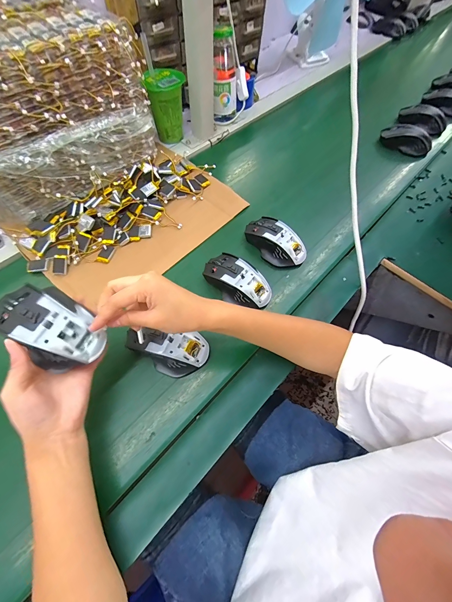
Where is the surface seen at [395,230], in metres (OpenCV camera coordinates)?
(0.323, -0.135, 0.504)

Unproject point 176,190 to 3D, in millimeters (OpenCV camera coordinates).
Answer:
(-98, -221, 526)

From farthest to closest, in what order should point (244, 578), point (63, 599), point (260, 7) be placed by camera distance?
point (260, 7)
point (244, 578)
point (63, 599)

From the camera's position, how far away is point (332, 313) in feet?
1.342

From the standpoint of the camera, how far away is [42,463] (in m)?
0.255

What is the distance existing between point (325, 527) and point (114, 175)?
64.2 centimetres

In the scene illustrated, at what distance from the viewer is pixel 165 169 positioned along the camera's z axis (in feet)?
1.798

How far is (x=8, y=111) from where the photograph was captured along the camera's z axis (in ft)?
1.192

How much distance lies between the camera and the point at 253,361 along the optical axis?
372 mm

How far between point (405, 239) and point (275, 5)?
1.016 m

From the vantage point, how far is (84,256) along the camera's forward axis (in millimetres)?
449

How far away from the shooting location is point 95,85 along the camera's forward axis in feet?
1.375

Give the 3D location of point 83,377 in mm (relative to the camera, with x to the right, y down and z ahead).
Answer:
(-160, 86, 298)

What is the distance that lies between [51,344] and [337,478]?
0.348 metres

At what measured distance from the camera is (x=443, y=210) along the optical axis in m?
0.546

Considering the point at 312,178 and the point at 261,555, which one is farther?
the point at 312,178

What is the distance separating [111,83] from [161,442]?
0.554 m

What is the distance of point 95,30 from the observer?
382 mm

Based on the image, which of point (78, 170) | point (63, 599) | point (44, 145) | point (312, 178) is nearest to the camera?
point (63, 599)

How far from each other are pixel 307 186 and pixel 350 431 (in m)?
1.076

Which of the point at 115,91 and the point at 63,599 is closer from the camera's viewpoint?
the point at 63,599

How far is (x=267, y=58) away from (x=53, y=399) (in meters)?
1.050

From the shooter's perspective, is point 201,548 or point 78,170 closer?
point 201,548
